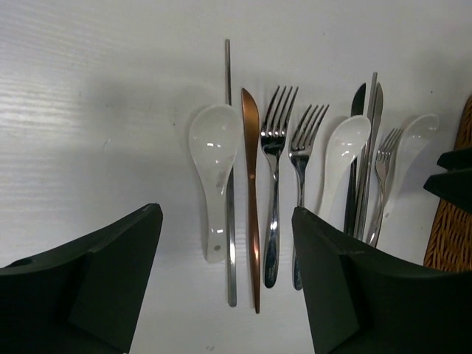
Operator: the slim silver stick at pixel (229, 221) less than 6.4cm from the end effector fingertips
Robot: no
Operator: the copper knife at pixel (251, 184) less than 20cm from the end effector fingertips
Robot: yes
Operator: the white soup spoon at pixel (214, 147) less than 6cm from the end effector fingertips
Robot: no
